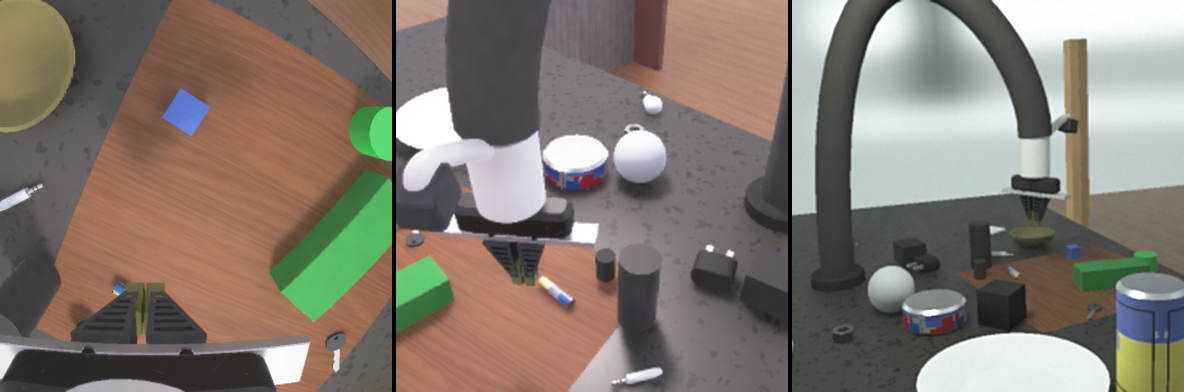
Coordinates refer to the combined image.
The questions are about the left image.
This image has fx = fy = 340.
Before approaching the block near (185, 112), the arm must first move 2.2 cm to the right and 9.0 cm up.
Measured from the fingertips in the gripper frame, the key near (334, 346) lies 16.7 cm to the right, 10.9 cm down and 7.1 cm forward.
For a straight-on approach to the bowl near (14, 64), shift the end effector 9.7 cm to the left and 12.9 cm up.
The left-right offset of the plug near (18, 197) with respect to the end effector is 9.8 cm to the left.
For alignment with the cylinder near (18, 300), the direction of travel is left.
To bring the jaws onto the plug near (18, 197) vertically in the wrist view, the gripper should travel 3.2 cm up.
